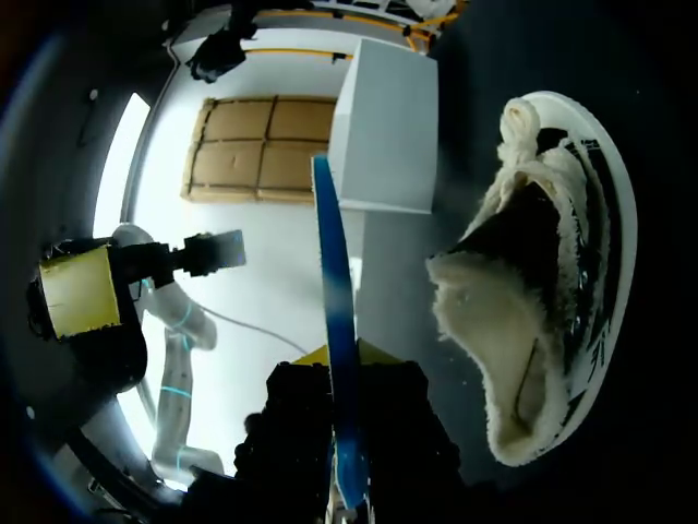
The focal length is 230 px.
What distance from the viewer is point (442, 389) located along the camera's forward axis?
0.250 metres

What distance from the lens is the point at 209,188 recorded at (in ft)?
4.206

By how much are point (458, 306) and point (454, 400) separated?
18.5cm

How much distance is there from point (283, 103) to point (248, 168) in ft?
1.811

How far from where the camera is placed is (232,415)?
57.70 inches

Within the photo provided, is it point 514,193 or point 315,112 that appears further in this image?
point 315,112

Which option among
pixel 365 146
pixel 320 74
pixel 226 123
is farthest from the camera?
pixel 320 74

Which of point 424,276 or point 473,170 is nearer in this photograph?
point 473,170

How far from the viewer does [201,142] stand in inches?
48.64

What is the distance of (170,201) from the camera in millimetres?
1305

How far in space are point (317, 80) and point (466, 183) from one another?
179.0 centimetres

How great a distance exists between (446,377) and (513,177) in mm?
252

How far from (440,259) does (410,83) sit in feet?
1.130

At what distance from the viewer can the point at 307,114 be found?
4.433 ft

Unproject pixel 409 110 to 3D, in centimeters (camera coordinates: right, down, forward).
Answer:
(9.2, -22.6, 29.2)

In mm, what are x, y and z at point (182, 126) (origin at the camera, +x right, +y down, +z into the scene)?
(-1343, -1073, 1266)

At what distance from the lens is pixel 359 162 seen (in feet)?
0.978

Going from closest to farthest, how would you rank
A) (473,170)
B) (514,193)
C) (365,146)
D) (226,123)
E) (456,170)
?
(514,193) < (473,170) < (456,170) < (365,146) < (226,123)

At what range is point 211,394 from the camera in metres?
1.422

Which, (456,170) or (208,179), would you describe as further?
(208,179)

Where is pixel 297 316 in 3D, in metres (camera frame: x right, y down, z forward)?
(-0.364, 0.396, 1.556)

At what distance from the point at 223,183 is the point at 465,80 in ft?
4.871

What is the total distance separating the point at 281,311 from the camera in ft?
5.030
